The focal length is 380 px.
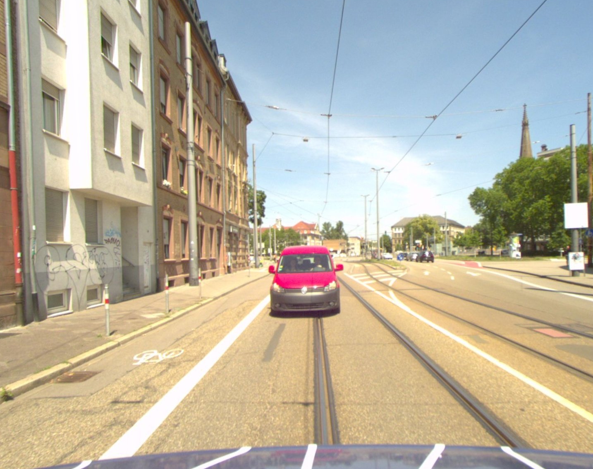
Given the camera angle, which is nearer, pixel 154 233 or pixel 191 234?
pixel 154 233

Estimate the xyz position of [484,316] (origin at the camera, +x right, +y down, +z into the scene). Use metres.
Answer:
(4.65, 2.03, 8.99)

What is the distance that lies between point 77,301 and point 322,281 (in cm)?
702

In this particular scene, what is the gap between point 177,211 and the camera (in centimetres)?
1891

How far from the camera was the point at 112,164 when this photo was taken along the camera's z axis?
467 inches

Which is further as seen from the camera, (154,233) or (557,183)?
(557,183)

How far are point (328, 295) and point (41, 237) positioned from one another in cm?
718

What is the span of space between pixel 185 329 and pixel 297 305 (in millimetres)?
2781

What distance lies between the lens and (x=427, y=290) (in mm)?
15267

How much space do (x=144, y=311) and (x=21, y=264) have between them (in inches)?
136

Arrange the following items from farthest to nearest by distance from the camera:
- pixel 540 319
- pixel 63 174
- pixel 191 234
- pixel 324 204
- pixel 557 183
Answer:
1. pixel 557 183
2. pixel 324 204
3. pixel 191 234
4. pixel 63 174
5. pixel 540 319

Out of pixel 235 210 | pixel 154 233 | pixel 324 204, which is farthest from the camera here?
pixel 235 210

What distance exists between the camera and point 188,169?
18837 mm

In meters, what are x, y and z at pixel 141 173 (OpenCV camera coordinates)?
(-5.47, -2.12, 13.74)

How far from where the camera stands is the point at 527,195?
230 ft

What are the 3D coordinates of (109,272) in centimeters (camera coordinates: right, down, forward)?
(-608, 125, 1250)

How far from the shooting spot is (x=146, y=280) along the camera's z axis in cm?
1547

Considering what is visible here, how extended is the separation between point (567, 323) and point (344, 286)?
37.0ft

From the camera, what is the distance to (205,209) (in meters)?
23.7

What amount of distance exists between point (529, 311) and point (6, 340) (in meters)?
12.0

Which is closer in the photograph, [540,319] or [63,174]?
[540,319]

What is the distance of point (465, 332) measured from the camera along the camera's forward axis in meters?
7.37

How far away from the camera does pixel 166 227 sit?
1798 centimetres
